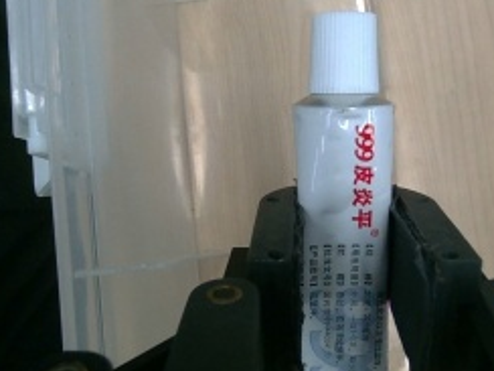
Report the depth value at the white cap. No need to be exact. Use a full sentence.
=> The distance from the camera to the white cap comes out to 3 inches.
